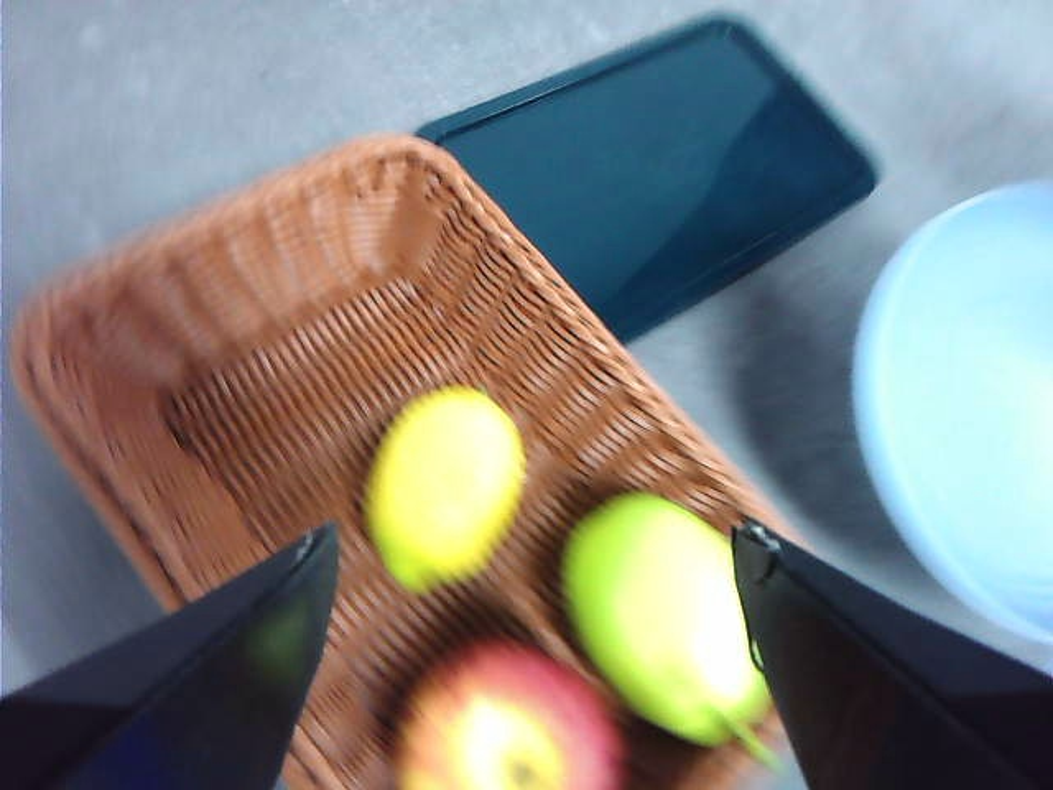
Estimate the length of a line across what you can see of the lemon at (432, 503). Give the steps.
Real size ≈ 7.7 cm
Edge pixels: (391, 572), (494, 404)
Apparent size = √((494 - 391)² + (572 - 404)²) = 197 px
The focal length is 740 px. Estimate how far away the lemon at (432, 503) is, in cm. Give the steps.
Distance from the camera = focal length · real size / apparent size = 740 · 7.7 / 197 = 28.9 cm
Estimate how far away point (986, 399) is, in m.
0.43
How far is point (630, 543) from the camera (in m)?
0.28
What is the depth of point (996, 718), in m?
0.07
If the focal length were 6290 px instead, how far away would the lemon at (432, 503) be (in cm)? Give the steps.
Distance from the camera = focal length · real size / apparent size = 6290 · 7.7 / 197 = 245.9 cm
